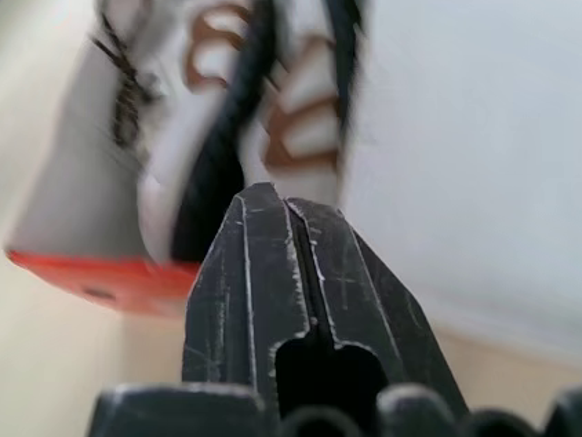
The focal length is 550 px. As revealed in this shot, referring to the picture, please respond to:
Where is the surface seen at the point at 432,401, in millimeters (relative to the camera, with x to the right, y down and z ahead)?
(15, 20, 62)

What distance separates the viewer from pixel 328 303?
6.7 cm

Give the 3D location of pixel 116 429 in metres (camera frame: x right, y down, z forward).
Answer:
(-0.017, 0.021, 0.054)

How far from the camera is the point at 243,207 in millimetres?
81

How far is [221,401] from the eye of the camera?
0.191ft

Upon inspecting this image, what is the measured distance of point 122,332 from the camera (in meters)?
0.227

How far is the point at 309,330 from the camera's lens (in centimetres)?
6.3

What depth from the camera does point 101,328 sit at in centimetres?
23.3

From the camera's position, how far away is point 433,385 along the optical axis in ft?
0.212

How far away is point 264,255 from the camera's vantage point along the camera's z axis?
72 mm

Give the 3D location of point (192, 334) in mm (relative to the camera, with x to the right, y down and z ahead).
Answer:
(-12, 14, 67)

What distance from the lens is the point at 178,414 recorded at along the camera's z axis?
57mm
